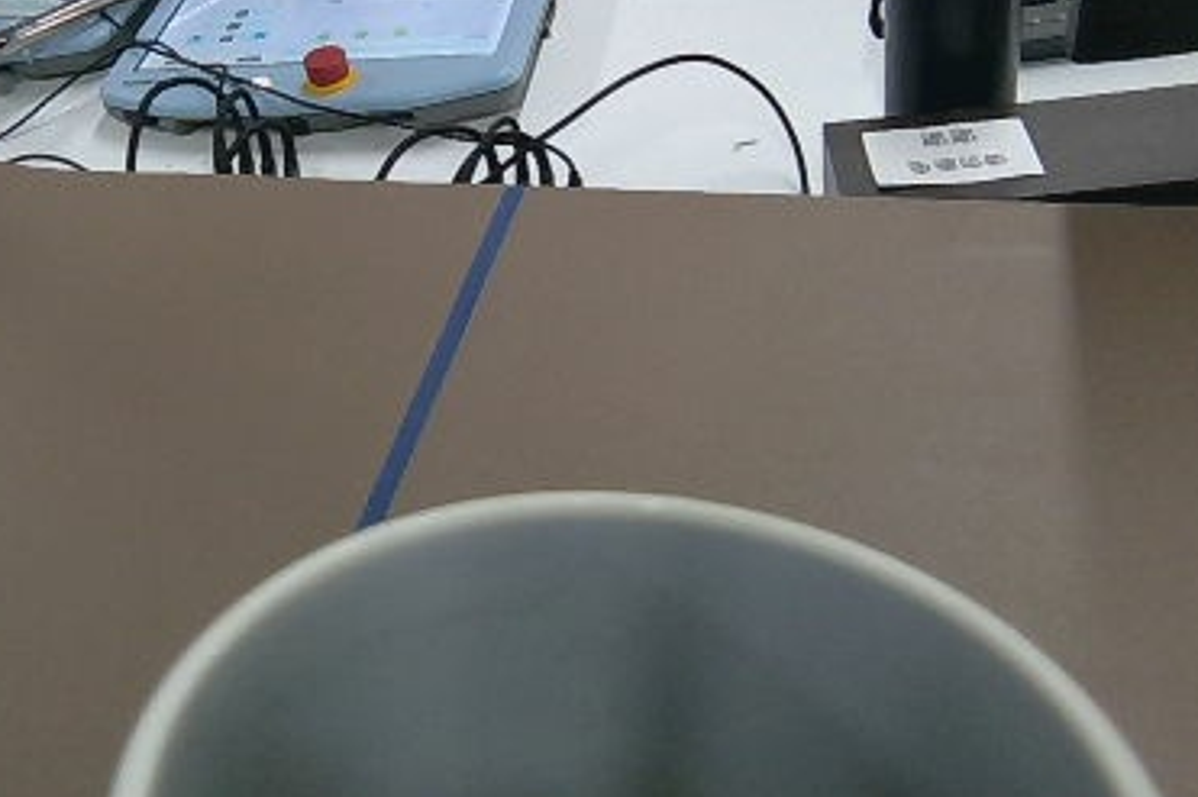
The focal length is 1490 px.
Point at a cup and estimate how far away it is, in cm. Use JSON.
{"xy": [553, 740], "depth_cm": 16.4}
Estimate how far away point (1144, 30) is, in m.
0.666
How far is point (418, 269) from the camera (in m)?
0.694
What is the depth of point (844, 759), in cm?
15.1
